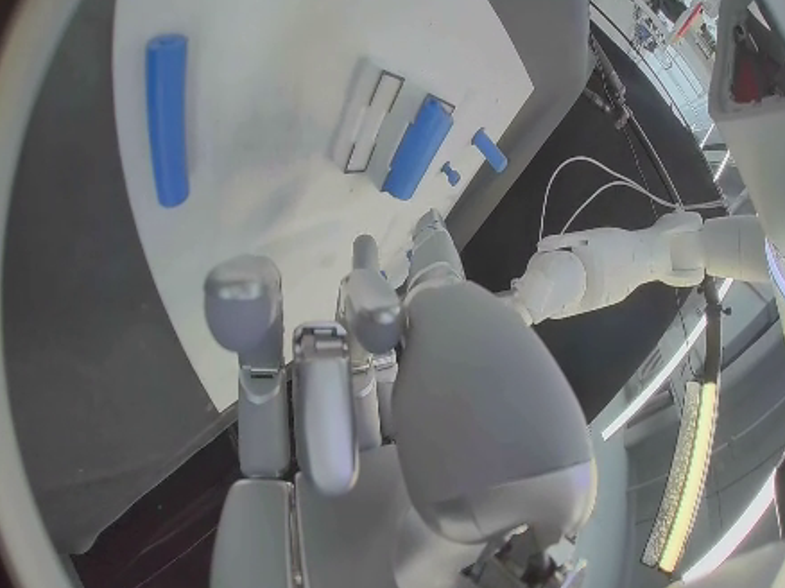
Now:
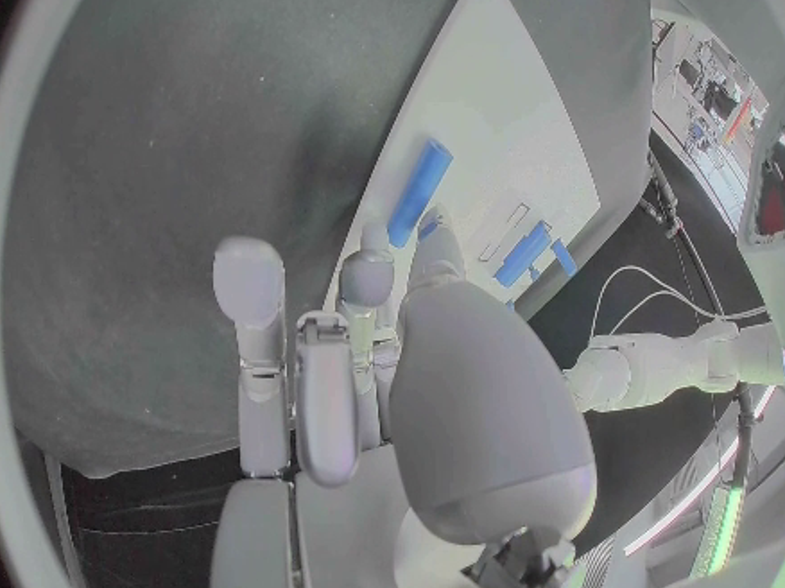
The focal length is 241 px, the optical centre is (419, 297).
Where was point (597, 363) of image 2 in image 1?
[548, 268]
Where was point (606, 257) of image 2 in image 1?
[550, 153]
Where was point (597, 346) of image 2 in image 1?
[547, 249]
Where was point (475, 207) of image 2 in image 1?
[315, 102]
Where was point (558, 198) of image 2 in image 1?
[465, 73]
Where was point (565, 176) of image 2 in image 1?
[468, 40]
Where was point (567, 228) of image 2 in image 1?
[491, 117]
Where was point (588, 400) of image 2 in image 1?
[542, 309]
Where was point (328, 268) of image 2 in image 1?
[144, 260]
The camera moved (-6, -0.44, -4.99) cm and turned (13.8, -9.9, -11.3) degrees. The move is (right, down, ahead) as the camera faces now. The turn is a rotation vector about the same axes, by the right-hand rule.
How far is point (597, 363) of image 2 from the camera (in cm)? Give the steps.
Match in image 1: (548, 268)
Lens distortion: too large to triangulate
Depth by eye ≈ 34.8 cm
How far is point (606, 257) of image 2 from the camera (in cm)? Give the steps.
Match in image 1: (550, 153)
Lens distortion: too large to triangulate
Depth by eye ≈ 63.2 cm
